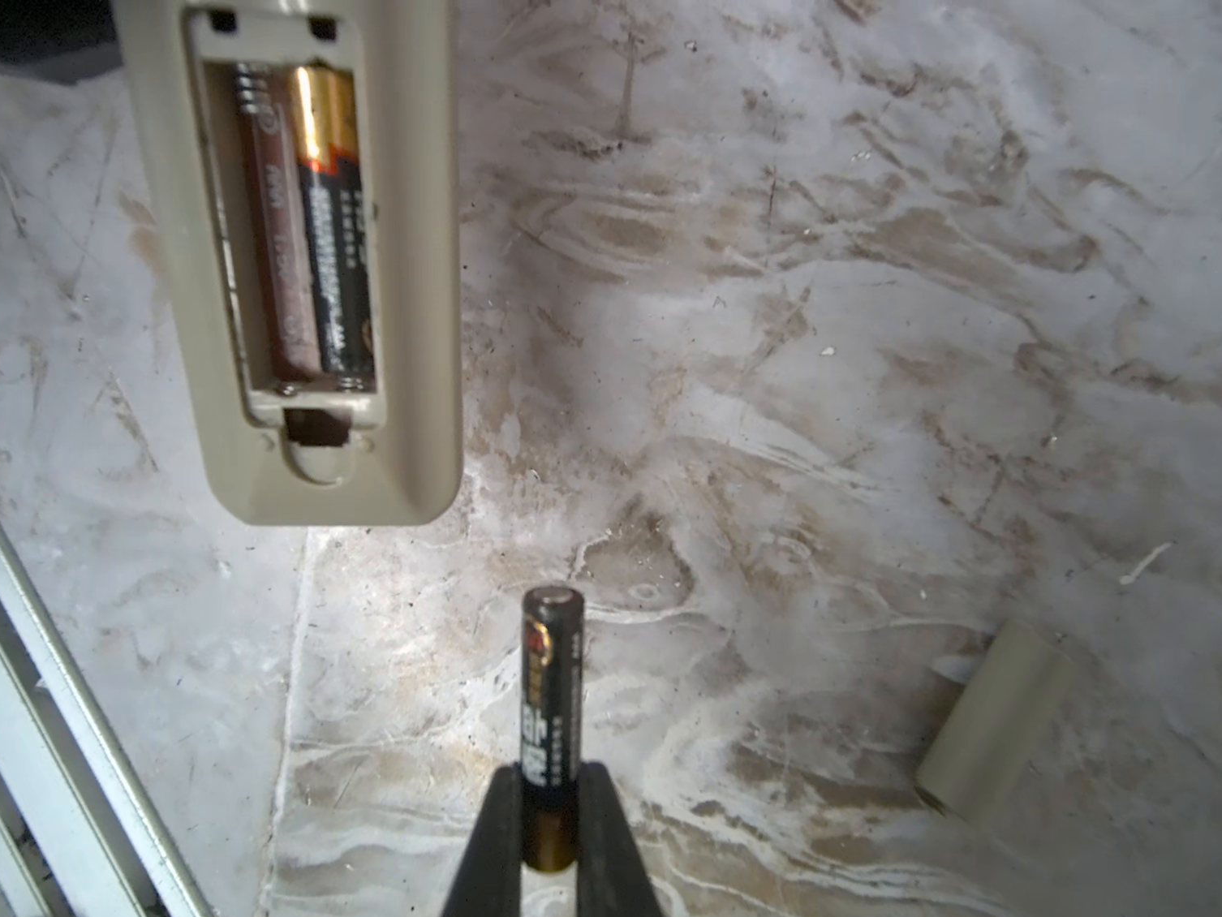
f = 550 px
How big is the cream battery cover along its longest side?
[A] 7.5 inches
[B] 4.2 inches
[C] 2.3 inches
C
Depth reading at the cream battery cover?
[A] 4.1 inches
[B] 14.7 inches
[C] 9.6 inches
[D] 6.3 inches
D
Distance of the remote control from the lens?
[A] 3.8 inches
[B] 2.6 inches
A
What distance separates the remote control seen at column 425, row 337 from the cream battery cover seen at column 997, row 716?
[A] 7.4 inches
[B] 10.7 inches
[C] 15.6 inches
A
